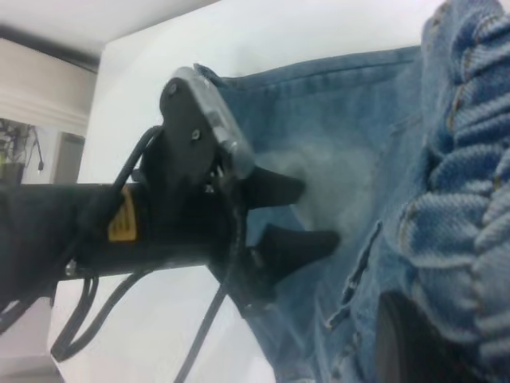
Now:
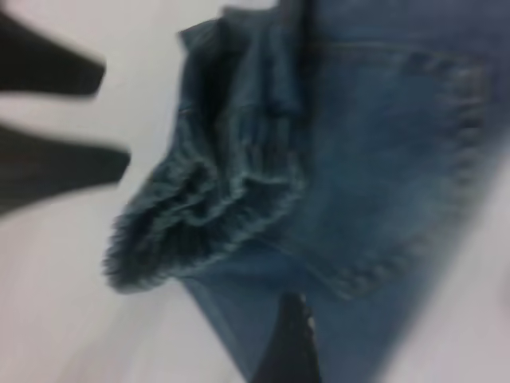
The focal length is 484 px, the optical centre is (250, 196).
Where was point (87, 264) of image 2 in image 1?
[161, 294]
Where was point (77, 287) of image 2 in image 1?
[154, 315]
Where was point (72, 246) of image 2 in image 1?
[150, 282]
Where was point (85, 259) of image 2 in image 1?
[160, 291]
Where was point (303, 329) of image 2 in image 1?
on the gripper
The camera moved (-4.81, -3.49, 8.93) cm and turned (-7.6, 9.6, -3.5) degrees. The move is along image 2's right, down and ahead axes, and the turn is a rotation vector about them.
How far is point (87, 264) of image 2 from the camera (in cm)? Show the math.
Same point in image 1: (161, 294)
Lens distortion: small
Without the rotation = (161, 294) rotated by (7.6, -9.6, 3.5) degrees = (72, 223)
Parallax in y = 223 − 264 = -41 px
Pixels from centre = 223 − 196 = 27 px
Depth = (focal length × move down − pixels from centre × move ahead) ÷ parallax = (484 × (-3.49) − 27 × 8.93) ÷ (-41) = (-1689.16 − 241.11) ÷ (-41) = -1930.27 ÷ (-41) = 47.1 cm
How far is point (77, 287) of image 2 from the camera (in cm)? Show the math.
Same point in image 1: (154, 315)
Lens distortion: small
Without the rotation = (154, 315) rotated by (7.6, -9.6, 3.5) degrees = (64, 244)
Parallax in y = 244 − 287 = -43 px
Pixels from centre = 244 − 196 = 48 px
Depth = (focal length × move down − pixels from centre × move ahead) ÷ parallax = (484 × (-3.49) − 48 × 8.93) ÷ (-43) = (-1689.16 − 428.64) ÷ (-43) = -2117.8 ÷ (-43) = 49.3 cm
